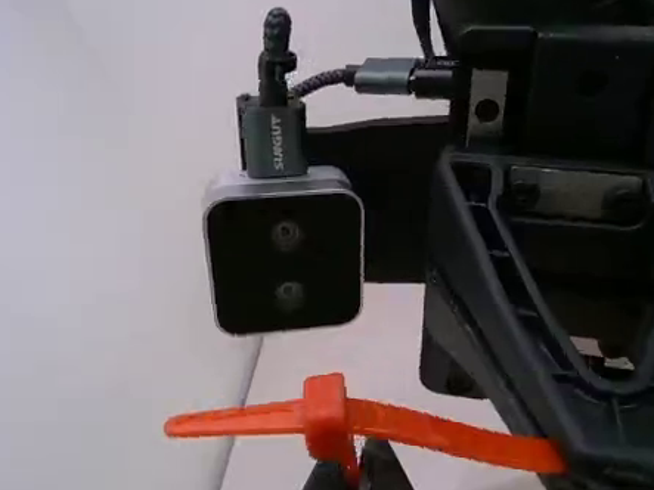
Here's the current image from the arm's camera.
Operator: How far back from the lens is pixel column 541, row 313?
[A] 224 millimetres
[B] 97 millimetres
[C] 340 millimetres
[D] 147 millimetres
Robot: [B]
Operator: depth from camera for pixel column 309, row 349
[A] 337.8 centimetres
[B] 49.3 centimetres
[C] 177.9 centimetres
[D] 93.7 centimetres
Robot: [D]
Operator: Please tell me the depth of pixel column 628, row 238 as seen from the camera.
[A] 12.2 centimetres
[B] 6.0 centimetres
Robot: [A]
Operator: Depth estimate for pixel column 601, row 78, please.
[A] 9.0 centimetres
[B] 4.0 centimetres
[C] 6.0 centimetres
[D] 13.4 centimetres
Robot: [D]
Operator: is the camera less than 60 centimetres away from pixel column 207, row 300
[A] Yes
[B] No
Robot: [B]
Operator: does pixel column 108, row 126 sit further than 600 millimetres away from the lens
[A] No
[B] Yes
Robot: [B]
